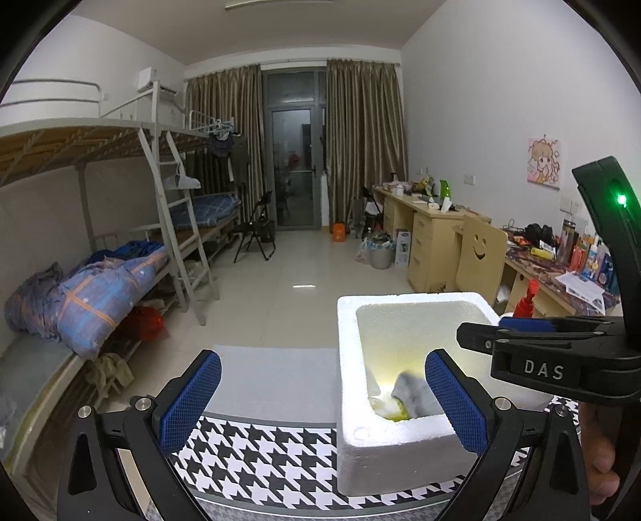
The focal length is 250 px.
Input: i need the depth for the point at (279, 437)
Answer in a sentence.
Output: That's 0.27 m.
Input: i need the depth for the point at (504, 132)
Answer in a sentence.
Output: That's 1.20 m.
Input: i need the depth for the point at (482, 188)
Answer in a sentence.
Output: That's 1.66 m.
Input: i need the depth for the point at (235, 262)
Answer in a sentence.
Output: That's 2.77 m.
Input: i need the depth for the point at (301, 201)
Answer in a sentence.
Output: That's 3.74 m.
Input: i need the depth for the point at (498, 101)
Answer in a sentence.
Output: That's 1.14 m.
